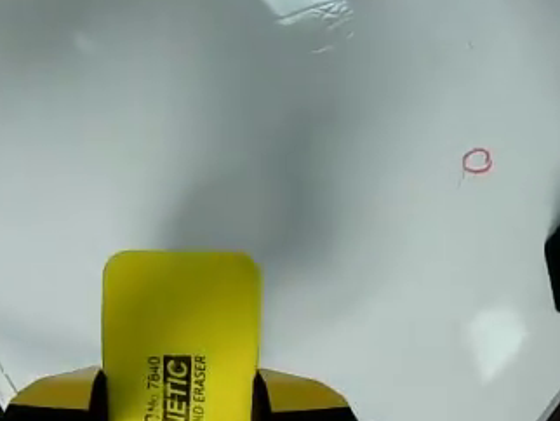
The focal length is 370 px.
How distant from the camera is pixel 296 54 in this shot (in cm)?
22.6

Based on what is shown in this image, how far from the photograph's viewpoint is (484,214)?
24.6 centimetres

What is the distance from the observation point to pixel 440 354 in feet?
0.736

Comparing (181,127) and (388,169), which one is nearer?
(181,127)

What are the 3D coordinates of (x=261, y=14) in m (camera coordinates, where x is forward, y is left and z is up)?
(0.225, 0.005, 0.132)

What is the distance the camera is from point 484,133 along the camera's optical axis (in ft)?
0.843

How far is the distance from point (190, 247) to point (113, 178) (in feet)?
0.193

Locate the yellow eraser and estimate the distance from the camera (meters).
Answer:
(180, 312), 0.096 meters

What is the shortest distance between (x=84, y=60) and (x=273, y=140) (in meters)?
0.130

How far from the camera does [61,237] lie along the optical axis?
17.8 centimetres

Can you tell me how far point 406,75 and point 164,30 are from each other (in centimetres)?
17.0

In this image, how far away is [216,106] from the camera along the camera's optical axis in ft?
0.683

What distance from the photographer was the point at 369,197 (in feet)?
0.733

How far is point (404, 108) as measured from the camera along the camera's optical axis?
0.239m

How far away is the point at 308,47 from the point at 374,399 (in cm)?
22.9

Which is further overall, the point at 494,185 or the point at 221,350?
the point at 494,185

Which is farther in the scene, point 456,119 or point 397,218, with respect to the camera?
point 456,119

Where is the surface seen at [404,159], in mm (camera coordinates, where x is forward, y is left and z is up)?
(233, -84, 33)
